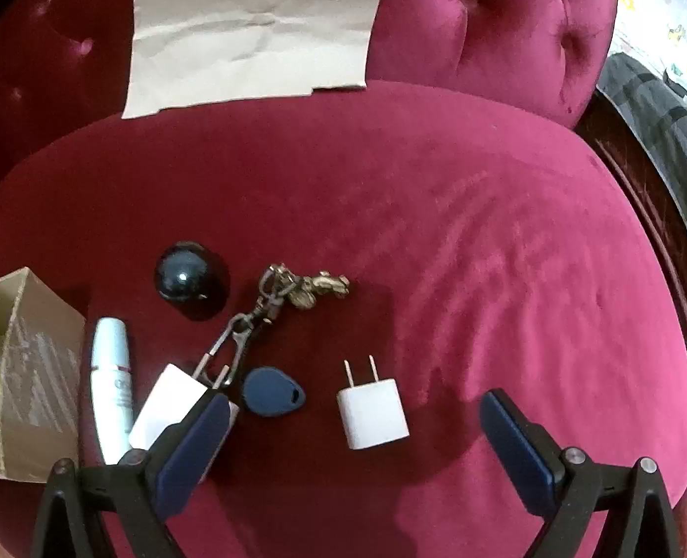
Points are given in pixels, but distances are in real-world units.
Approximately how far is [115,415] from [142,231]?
136 mm

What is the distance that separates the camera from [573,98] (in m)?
0.331

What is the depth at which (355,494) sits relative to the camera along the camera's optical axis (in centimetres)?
12.8

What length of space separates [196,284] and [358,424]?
10.5 centimetres

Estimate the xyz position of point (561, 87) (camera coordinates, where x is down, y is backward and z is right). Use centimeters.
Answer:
(-31.9, -32.0, 33.9)

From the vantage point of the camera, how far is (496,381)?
16.1 centimetres

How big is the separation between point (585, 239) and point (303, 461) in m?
0.306

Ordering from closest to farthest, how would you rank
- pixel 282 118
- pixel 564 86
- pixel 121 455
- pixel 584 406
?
pixel 121 455 < pixel 584 406 < pixel 282 118 < pixel 564 86

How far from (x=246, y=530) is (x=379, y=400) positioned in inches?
4.07

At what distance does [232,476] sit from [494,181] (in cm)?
29.7

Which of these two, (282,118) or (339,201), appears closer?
(339,201)

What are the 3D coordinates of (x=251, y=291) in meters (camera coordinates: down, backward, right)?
(0.007, -0.177, -0.055)

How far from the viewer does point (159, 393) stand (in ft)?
0.403

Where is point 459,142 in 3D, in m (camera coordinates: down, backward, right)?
(-0.137, -0.264, 0.112)

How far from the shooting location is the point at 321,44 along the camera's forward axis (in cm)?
28.8

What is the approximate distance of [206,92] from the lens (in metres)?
0.281

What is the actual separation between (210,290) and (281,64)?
0.293 metres

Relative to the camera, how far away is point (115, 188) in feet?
0.706

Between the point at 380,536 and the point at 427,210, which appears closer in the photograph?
the point at 380,536

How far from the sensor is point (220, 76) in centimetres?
28.1

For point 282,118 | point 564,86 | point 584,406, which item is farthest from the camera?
point 564,86

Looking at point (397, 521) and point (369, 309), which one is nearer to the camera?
point (397, 521)

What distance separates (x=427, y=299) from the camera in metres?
0.182
